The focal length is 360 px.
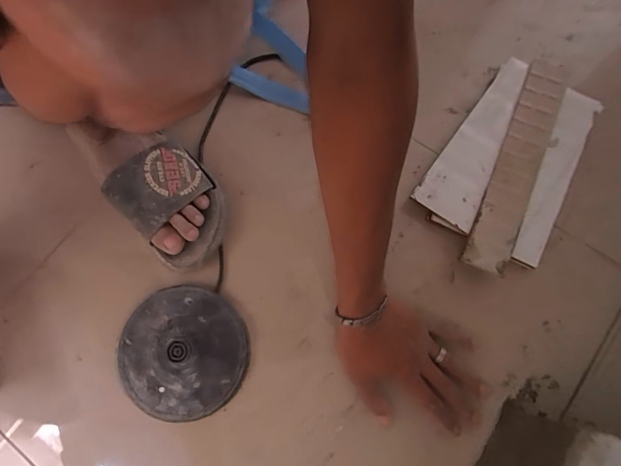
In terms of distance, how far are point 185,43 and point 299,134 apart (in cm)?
39.2

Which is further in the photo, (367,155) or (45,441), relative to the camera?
(45,441)

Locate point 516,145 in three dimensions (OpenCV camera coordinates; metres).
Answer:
(0.250, -0.106, 0.479)

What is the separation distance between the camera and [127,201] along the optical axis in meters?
0.404

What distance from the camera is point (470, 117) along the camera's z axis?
0.500 m

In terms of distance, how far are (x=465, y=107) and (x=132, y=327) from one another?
0.521 m

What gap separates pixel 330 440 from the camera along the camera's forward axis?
1.302ft

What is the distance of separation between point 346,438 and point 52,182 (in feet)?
1.727

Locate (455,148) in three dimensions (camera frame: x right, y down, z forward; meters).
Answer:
(0.181, -0.106, 0.485)

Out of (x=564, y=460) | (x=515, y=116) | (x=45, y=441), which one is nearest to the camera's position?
(x=564, y=460)

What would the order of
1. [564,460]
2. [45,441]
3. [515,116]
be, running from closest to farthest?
[564,460], [45,441], [515,116]

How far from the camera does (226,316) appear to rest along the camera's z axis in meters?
0.419

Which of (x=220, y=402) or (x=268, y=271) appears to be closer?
(x=220, y=402)

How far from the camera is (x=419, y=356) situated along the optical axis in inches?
16.13

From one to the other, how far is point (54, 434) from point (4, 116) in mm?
426

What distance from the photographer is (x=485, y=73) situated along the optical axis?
54.4 centimetres

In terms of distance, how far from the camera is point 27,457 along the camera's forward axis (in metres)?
0.367

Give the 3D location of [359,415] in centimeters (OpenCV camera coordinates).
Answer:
(5.3, 20.6, 40.3)

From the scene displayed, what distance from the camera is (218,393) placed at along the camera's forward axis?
1.278 feet

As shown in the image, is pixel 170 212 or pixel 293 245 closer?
pixel 170 212

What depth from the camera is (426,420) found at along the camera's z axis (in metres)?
0.400

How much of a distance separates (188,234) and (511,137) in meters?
0.418

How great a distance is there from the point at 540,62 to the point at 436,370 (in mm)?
440
